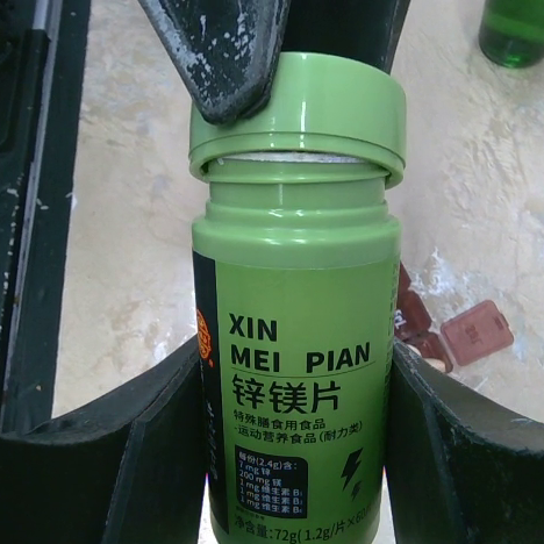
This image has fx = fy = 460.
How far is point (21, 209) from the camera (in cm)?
35.2
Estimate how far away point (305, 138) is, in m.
0.083
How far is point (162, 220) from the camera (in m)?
0.342
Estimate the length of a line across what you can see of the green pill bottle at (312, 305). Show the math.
Physical size ≈ 4.4 cm
Endpoints: (197, 305), (393, 305)
Size in the image = 393 - 197 = 196 px
